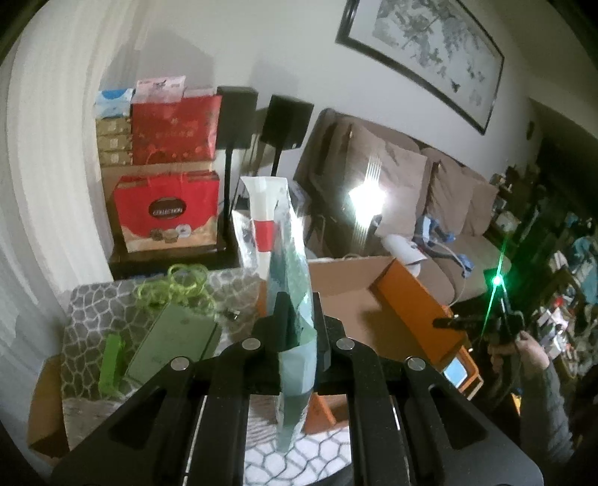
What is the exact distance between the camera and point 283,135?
87.7 centimetres

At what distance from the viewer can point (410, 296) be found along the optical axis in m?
0.43

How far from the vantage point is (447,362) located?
0.931 ft

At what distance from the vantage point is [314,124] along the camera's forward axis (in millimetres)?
1097

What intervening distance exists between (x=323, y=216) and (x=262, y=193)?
81.1 centimetres

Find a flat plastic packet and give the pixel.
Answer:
[288, 258]

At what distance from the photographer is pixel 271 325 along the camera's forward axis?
0.09 meters

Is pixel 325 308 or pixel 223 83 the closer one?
pixel 325 308

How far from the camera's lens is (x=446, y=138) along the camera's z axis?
55.03 inches

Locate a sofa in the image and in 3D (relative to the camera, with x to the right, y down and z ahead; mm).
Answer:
[430,209], at (846, -200, 1285)

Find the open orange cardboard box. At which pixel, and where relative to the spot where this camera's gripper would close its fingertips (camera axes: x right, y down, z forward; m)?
[374, 299], offset (0.170, 0.093, 0.347)

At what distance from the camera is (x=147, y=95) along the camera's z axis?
46.0 cm

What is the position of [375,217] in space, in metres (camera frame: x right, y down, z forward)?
(0.251, -0.074, 0.706)

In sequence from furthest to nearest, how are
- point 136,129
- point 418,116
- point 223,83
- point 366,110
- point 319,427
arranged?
1. point 418,116
2. point 366,110
3. point 223,83
4. point 136,129
5. point 319,427

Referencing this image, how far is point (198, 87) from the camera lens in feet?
1.76

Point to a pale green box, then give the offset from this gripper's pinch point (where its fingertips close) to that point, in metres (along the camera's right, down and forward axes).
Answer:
(176, 344), offset (-0.142, 0.087, 0.096)

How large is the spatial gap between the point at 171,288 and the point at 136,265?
17.93 inches

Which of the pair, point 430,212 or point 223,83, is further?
point 430,212

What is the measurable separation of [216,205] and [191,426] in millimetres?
689

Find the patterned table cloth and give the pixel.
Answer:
[90,310]

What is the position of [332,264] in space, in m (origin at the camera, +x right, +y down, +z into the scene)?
(0.064, 0.041, 0.407)

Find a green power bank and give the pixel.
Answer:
(112,359)

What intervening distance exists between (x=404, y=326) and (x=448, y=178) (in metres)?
1.27
